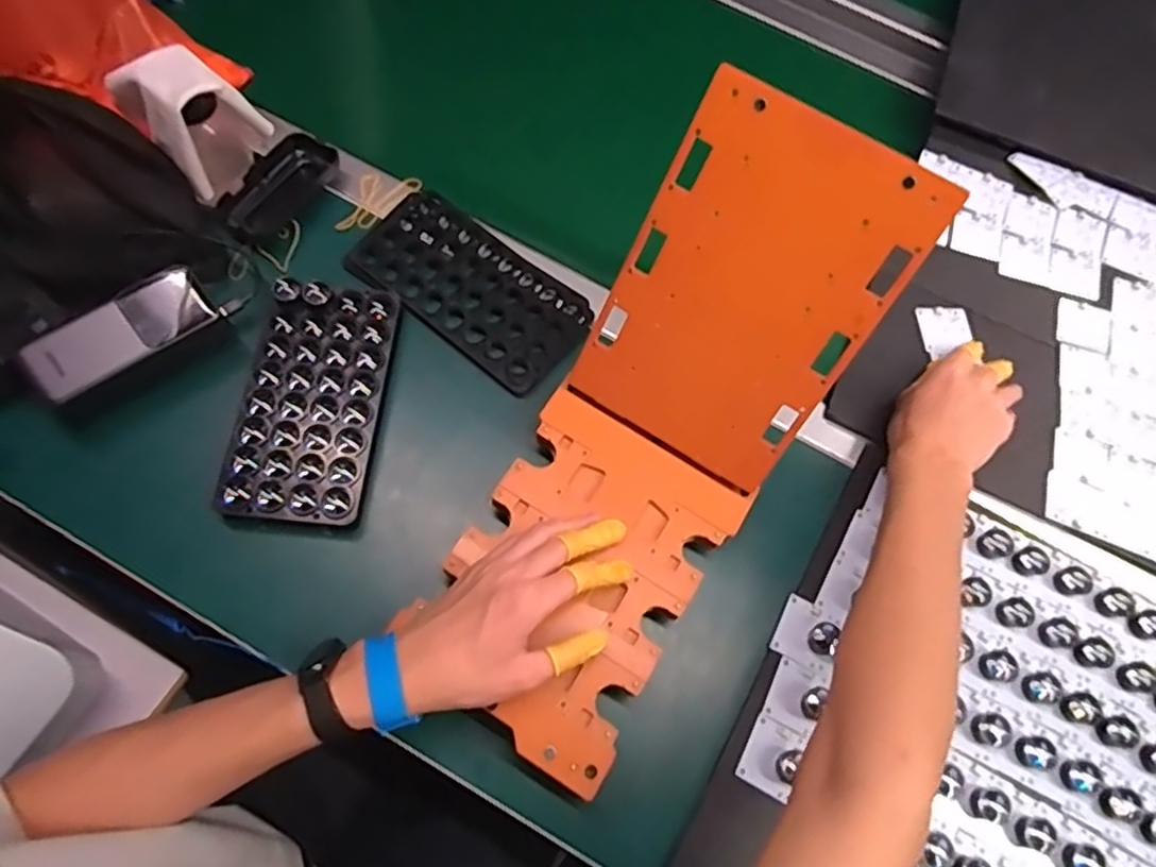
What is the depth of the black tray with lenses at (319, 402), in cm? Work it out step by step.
Endpoints: (325, 283), (271, 521)
Real span: about 19.1 cm
Span in pixels = sqrt((325 - 271)^2 + (521 - 283)^2) = 244 px
Focal length: about 680 px
Depth = focal length * real span / span in pixels = 680 * 19.1 / 244 = 53.2 cm
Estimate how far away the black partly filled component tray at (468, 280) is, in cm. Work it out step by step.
Endpoints: (381, 220), (564, 358)
Real span: about 20.1 cm
Span in pixels = sqrt((564 - 381)^2 + (358 - 220)^2) = 229 px
Depth = focal length * real span / span in pixels = 680 * 20.1 / 229 = 59.7 cm
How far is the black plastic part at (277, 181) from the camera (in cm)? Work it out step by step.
Endpoints: (318, 141), (234, 237)
Real span: about 11.5 cm
Span in pixels = sqrt((318 - 234)^2 + (237 - 141)^2) = 128 px
Depth = focal length * real span / span in pixels = 680 * 11.5 / 128 = 61.1 cm
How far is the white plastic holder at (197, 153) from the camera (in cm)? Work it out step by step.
Endpoints: (123, 64), (238, 189)
Real span: about 14.0 cm
Span in pixels = sqrt((238 - 123)^2 + (189 - 64)^2) = 170 px
Depth = focal length * real span / span in pixels = 680 * 14.0 / 170 = 56.0 cm
